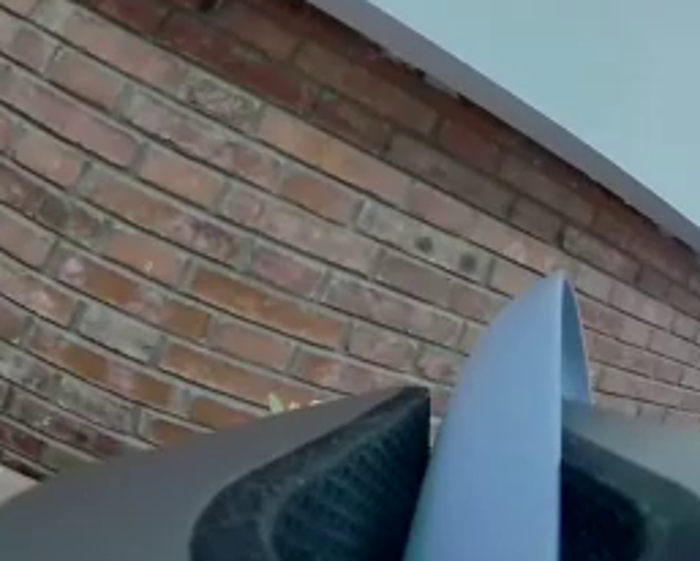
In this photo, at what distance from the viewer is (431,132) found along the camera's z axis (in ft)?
2.045

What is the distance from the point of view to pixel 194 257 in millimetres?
596

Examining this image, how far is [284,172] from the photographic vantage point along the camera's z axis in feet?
1.952

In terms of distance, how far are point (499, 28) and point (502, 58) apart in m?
0.043

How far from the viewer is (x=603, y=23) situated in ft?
1.549

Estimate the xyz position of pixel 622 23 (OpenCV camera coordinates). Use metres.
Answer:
(0.427, -0.405, 0.476)

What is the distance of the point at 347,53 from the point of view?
22.56 inches

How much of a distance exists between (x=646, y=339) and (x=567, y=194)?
0.434 metres

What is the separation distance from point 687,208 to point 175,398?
0.920m

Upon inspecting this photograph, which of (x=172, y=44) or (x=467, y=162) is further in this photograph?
(x=467, y=162)

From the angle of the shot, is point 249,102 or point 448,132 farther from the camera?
point 448,132

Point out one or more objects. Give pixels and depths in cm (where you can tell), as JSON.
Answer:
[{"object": "brick wall", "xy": [69, 205], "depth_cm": 55.1}, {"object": "plate", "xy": [494, 516]}]

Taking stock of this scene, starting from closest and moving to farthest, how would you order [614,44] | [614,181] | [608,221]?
1. [614,44]
2. [614,181]
3. [608,221]

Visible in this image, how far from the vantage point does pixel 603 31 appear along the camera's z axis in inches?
18.74

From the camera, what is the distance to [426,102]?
0.612 metres

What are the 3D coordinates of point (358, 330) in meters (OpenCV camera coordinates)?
(0.012, 0.080, 0.664)

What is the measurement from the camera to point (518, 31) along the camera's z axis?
18.09 inches

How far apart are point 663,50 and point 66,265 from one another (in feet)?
3.326
